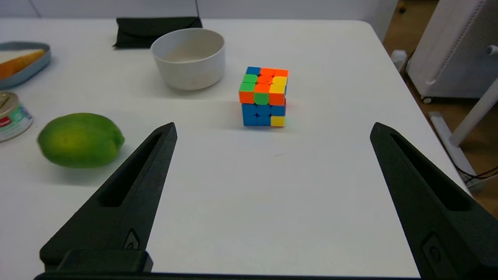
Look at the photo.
Query: Which way across the photo must the colour cube at pixel (263, 86) be dragged so that it reaches the grey plate at pixel (25, 74)? Answer right or left.
Options: left | right
Result: left
Query: Would you say the colour cube at pixel (263, 86) is narrower than 3 cm?
Options: Yes | No
Result: No
